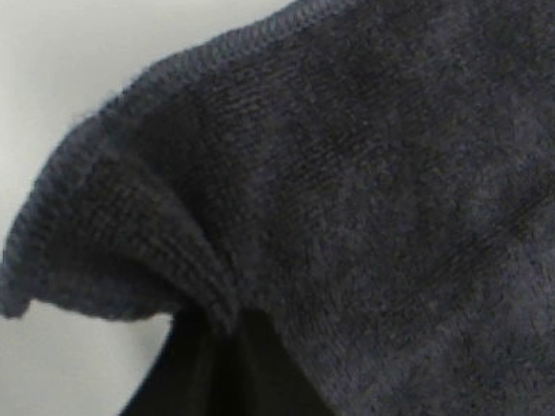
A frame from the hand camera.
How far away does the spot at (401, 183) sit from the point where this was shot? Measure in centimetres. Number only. 18.5
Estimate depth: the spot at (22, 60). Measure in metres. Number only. 0.188
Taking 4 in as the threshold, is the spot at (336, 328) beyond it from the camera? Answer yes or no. yes
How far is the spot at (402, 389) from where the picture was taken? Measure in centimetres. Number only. 18.8
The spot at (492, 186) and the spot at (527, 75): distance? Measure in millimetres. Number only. 32
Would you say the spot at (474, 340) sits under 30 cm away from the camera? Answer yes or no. yes
